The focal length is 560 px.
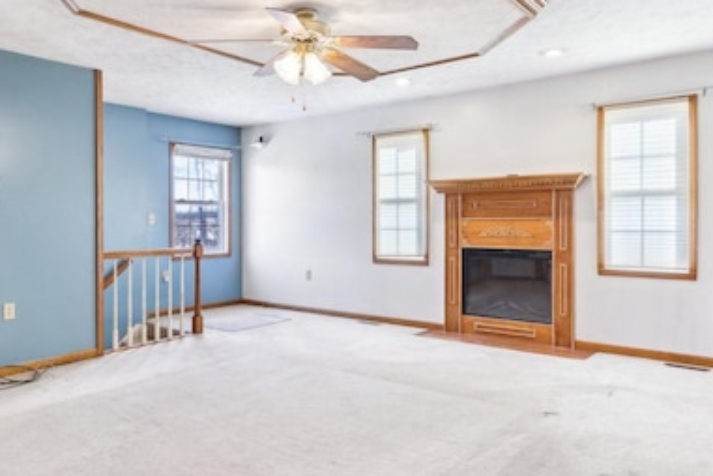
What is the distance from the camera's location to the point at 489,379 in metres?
4.24

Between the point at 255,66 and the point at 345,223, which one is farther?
the point at 345,223

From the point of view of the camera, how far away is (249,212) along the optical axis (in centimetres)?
771

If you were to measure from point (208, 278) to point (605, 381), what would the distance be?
488 cm

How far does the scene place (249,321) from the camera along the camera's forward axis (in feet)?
21.0

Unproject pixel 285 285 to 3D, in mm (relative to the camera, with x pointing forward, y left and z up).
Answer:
(7357, 961, -631)

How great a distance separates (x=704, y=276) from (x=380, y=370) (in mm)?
2704

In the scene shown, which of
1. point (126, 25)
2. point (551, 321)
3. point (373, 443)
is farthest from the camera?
point (551, 321)

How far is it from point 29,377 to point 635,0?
487 cm

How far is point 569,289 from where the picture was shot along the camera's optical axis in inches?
209

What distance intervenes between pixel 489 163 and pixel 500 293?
130cm

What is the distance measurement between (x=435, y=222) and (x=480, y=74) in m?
1.65

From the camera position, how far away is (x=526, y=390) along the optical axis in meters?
3.98

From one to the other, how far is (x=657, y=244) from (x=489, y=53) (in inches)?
85.1

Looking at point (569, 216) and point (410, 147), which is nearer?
point (569, 216)

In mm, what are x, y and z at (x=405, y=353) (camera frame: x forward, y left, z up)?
(5012, -412, -1015)

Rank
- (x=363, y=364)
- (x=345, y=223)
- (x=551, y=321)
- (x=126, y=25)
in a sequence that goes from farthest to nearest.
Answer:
1. (x=345, y=223)
2. (x=551, y=321)
3. (x=363, y=364)
4. (x=126, y=25)

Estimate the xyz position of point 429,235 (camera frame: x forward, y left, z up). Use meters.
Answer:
(6.16, -0.77, 0.03)

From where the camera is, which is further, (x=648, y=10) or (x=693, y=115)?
(x=693, y=115)

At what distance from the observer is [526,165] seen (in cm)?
554

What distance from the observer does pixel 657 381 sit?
4.28 meters

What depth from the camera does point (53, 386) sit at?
3829 millimetres

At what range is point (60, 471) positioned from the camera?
2.51 m
